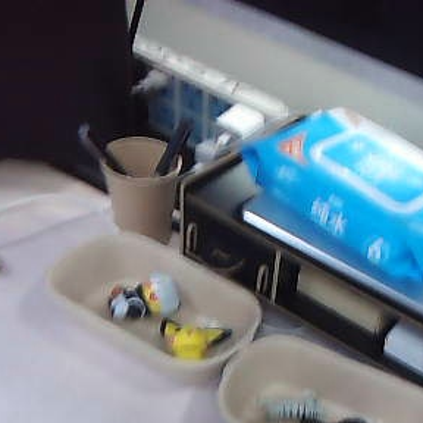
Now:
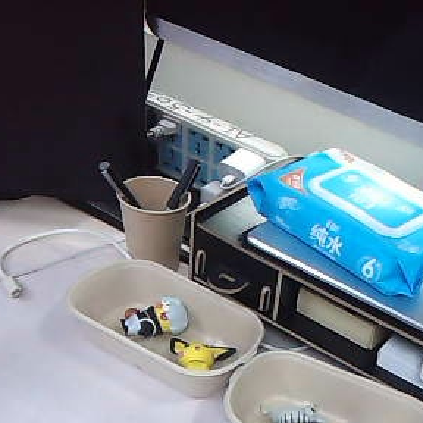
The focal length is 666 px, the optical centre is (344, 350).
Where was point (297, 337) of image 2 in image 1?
[298, 318]
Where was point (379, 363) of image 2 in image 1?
[387, 349]
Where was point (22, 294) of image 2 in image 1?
[0, 270]
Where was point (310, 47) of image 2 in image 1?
out of view
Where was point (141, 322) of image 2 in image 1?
[129, 302]
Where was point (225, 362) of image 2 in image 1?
[219, 348]
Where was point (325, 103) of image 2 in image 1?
[328, 60]
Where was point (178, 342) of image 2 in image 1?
[169, 324]
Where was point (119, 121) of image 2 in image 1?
[101, 77]
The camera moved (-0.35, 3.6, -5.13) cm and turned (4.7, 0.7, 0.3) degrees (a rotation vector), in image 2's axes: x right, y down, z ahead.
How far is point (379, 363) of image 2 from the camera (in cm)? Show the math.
Match in image 1: (387, 349)
Lens distortion: small
Without the rotation = (387, 349) rotated by (-4.7, -0.7, -0.3) degrees = (379, 404)
Parallax in y = 404 - 363 = 41 px
Pixels from centre = 404 - 350 = 54 px
Depth = (focal length × move down - pixels from centre × move ahead) / parallax = (666 × 3.6 - 54 × (-5.13)) / 41 = (2397.6 - (-277.02)) / 41 = 2674.62 / 41 = 65.2 cm
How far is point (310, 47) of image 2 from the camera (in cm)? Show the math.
Match in image 1: out of view, so can't triangulate
Depth by eye ≈ 57.5 cm
